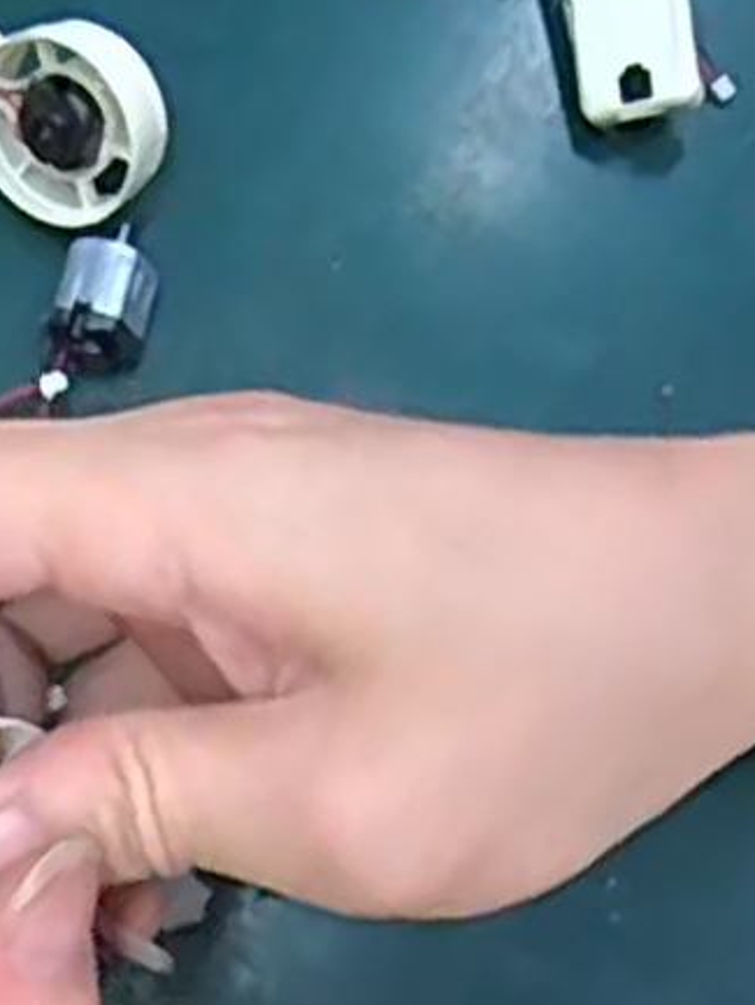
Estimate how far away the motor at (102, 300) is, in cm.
35.0
